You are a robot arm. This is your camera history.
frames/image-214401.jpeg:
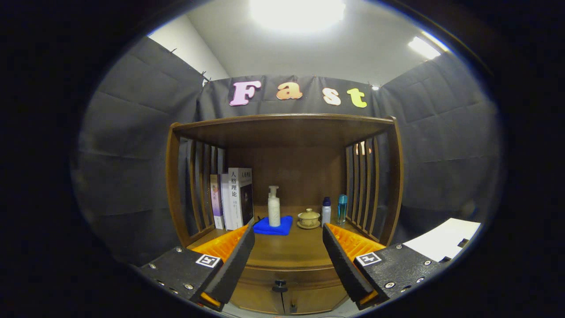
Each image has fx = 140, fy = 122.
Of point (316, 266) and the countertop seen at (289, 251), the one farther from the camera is the countertop seen at (289, 251).
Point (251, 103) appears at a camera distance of 1.046m.
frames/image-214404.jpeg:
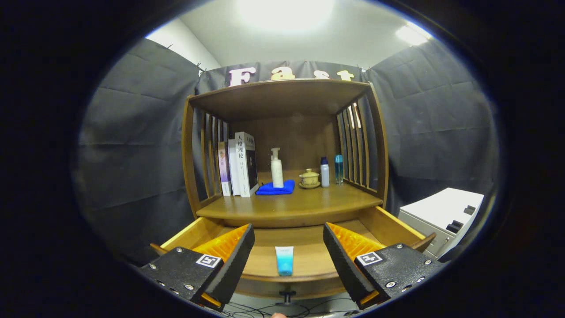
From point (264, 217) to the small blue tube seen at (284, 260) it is 0.133m.
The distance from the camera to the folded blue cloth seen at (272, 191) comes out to 0.533m.
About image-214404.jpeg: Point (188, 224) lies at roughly 0.780m from the camera.
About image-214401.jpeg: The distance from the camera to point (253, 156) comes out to 0.615m.
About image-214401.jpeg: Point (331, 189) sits 0.601m from the camera.
